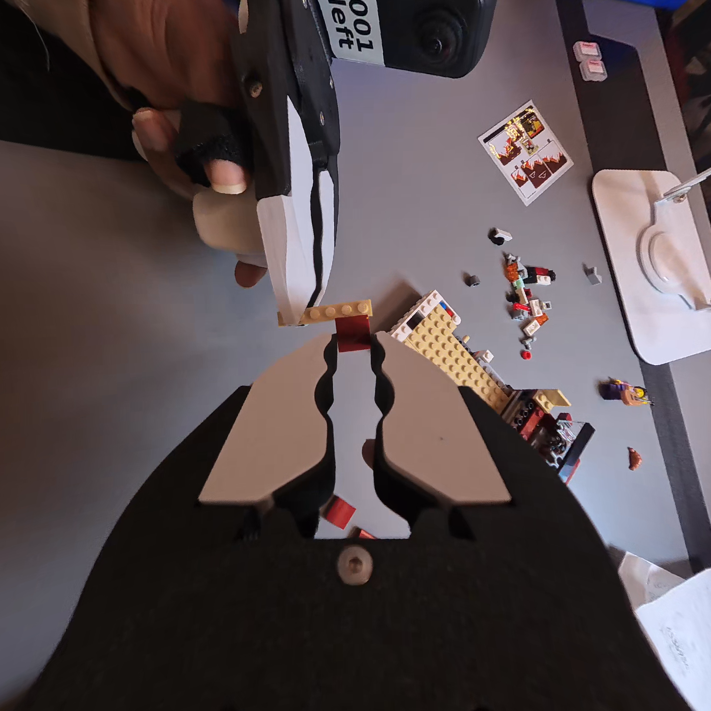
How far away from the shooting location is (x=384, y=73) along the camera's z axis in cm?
27.4

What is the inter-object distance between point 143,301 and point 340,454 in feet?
0.55

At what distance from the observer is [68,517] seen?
0.555ft

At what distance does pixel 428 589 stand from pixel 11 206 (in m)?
0.29

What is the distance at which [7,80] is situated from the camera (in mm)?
173

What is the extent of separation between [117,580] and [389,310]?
8.63 inches

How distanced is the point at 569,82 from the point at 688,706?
52.0 centimetres

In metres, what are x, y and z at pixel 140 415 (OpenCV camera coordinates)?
(-0.134, 0.037, 0.186)

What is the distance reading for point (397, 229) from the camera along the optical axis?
0.842ft

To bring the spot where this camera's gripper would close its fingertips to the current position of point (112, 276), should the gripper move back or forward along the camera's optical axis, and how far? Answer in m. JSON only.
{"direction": "forward", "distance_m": 0.047}

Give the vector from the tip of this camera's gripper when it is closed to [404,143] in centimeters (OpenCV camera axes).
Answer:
(4.5, -18.3, 12.6)

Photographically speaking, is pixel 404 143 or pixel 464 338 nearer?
pixel 464 338

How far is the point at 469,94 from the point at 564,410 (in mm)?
327

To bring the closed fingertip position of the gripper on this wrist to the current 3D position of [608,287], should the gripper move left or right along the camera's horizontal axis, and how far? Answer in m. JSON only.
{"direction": "right", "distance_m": 0.274}

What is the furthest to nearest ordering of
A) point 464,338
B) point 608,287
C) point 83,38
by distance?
point 608,287
point 464,338
point 83,38

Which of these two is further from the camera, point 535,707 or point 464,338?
point 464,338

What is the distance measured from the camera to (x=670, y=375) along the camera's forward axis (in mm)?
333

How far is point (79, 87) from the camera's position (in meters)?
0.18

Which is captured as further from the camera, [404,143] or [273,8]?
[404,143]

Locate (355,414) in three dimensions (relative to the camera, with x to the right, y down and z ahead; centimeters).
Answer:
(0.0, 4.5, 22.5)

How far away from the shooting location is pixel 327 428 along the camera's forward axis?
0.262 ft

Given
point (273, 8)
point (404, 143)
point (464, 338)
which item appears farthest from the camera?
point (404, 143)

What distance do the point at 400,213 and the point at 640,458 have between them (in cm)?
33.4

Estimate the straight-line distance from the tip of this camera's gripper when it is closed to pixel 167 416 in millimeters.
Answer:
136

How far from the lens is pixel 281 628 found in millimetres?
43

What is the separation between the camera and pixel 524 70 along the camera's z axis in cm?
32.8

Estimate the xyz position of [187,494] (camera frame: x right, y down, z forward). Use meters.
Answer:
(-0.036, 0.030, 0.064)
